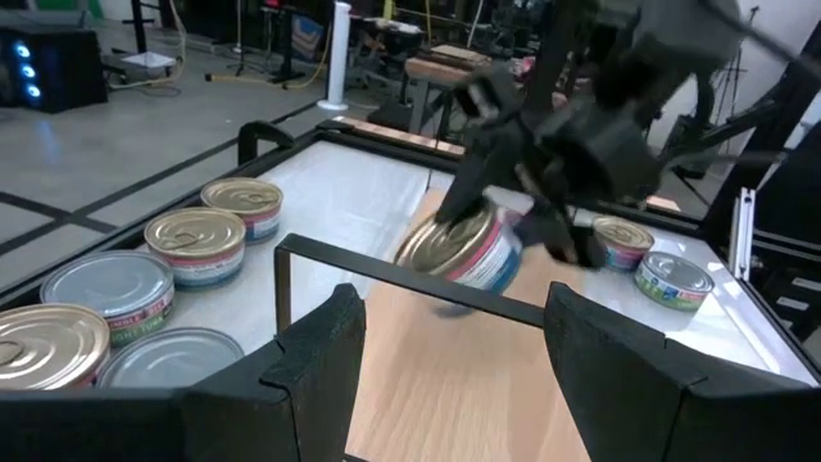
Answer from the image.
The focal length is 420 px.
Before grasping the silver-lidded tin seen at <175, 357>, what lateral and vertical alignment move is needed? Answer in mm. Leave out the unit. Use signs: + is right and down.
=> [-180, +125]
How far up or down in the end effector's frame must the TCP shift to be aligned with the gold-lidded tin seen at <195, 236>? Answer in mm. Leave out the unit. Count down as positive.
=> +84
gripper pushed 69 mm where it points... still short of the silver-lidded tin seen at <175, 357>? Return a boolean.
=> true
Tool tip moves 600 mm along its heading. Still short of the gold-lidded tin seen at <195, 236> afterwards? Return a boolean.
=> false
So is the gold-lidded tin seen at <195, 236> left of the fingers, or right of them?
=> left
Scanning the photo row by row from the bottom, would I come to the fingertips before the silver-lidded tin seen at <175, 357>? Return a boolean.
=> false
